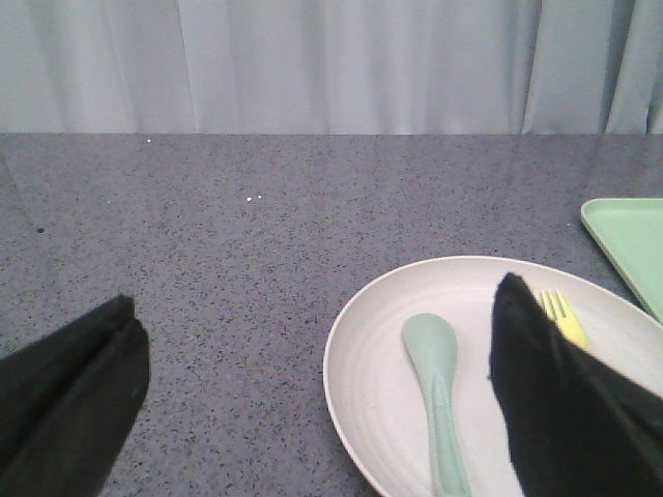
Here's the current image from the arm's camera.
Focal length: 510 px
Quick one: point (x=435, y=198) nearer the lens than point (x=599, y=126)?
yes
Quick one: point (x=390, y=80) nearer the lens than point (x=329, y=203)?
no
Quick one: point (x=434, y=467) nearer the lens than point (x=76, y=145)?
yes
